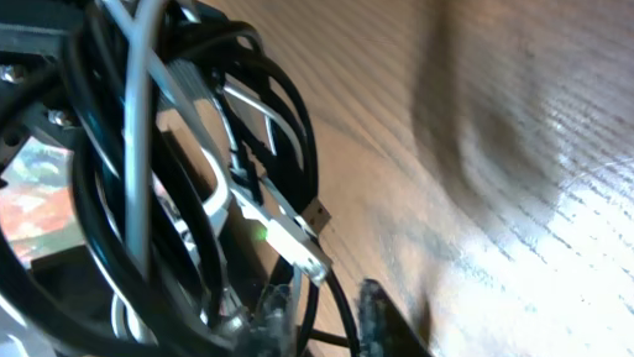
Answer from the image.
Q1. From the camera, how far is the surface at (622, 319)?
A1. approx. 13.0 centimeters

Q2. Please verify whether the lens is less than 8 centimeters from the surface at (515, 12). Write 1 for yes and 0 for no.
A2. 0

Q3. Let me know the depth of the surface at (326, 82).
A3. approx. 22.7 centimeters

